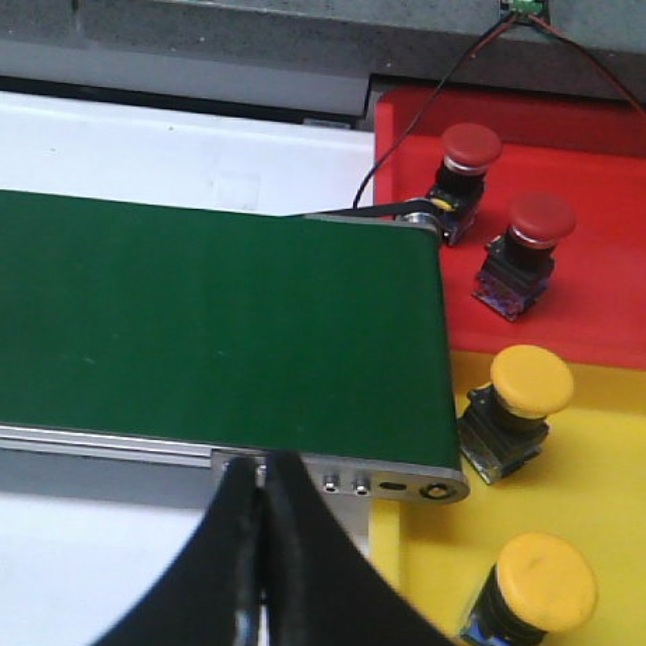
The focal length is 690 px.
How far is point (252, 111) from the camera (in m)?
0.574
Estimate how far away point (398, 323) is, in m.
0.349
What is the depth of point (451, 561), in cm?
34.3
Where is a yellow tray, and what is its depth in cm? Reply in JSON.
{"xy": [620, 484], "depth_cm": 37.0}
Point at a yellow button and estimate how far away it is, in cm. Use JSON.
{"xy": [544, 578], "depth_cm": 26.5}
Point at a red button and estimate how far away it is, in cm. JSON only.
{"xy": [541, 217], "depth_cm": 38.7}
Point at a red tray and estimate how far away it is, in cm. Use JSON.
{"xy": [628, 300], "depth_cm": 45.2}
